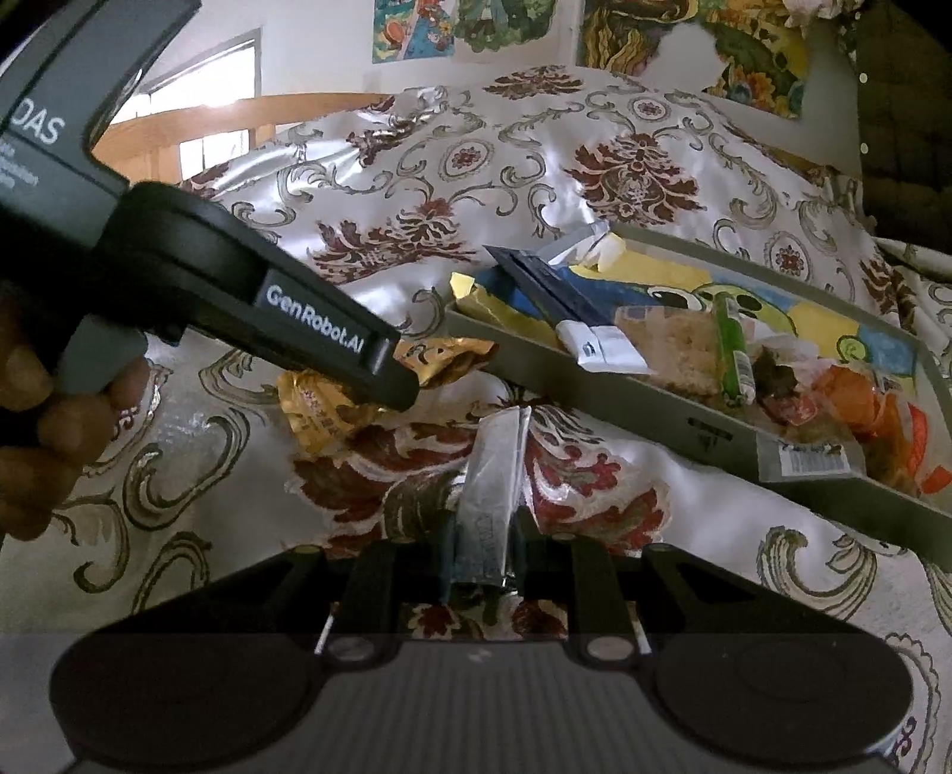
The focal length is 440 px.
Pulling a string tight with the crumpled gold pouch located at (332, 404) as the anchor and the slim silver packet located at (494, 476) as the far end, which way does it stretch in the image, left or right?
Right
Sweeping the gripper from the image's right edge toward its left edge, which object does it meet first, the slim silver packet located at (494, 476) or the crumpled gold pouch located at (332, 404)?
The slim silver packet
